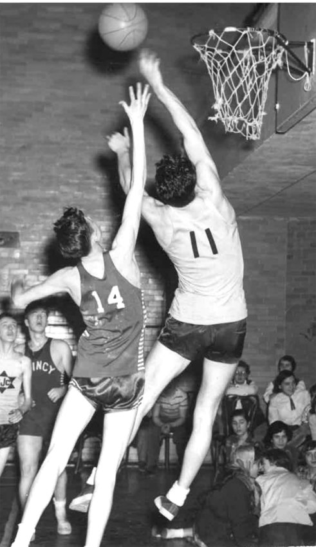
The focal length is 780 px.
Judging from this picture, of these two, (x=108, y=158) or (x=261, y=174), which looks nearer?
(x=261, y=174)

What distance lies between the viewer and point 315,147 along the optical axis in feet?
28.3

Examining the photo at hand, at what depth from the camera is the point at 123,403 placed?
202 inches

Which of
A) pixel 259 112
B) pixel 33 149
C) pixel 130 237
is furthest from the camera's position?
pixel 33 149

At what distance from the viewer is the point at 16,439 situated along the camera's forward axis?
8.12 metres

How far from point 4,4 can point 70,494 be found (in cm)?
776

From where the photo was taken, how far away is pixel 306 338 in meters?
13.0

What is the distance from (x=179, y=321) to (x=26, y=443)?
3.20 m

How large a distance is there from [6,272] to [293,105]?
20.9 ft

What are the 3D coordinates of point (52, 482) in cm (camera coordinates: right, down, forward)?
(-68, 134, 498)

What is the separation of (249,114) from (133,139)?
11.0ft

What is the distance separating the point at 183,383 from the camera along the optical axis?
1271 centimetres

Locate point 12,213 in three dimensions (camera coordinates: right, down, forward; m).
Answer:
(-2.33, -0.96, 12.46)

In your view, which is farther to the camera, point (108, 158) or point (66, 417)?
point (108, 158)

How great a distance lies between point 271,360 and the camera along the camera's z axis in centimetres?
1305

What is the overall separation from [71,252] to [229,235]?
1.22 m

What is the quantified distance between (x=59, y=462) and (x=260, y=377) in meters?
8.31

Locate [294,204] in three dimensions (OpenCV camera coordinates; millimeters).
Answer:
(2101, -1055, 11969)

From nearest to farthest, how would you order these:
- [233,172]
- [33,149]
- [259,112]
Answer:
1. [259,112]
2. [233,172]
3. [33,149]

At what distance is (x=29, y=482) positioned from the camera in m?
8.05

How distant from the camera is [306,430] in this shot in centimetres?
1072

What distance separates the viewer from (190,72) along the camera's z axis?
1267cm
